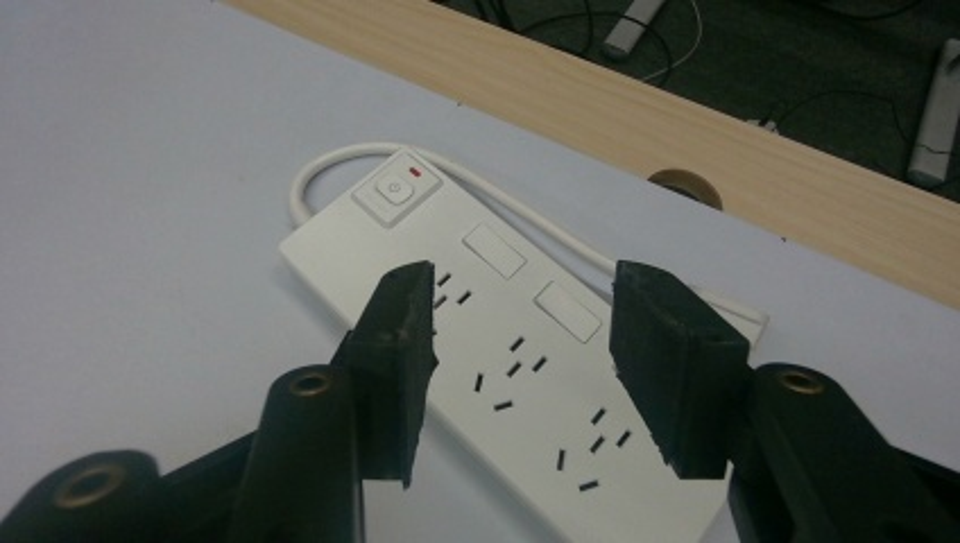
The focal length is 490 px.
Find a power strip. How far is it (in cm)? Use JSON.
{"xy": [528, 394], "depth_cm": 20.0}
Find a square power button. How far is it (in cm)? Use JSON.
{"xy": [401, 184], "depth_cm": 24.3}
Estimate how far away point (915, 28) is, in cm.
126.9
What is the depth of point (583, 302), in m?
0.218
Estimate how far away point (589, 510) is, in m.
0.182
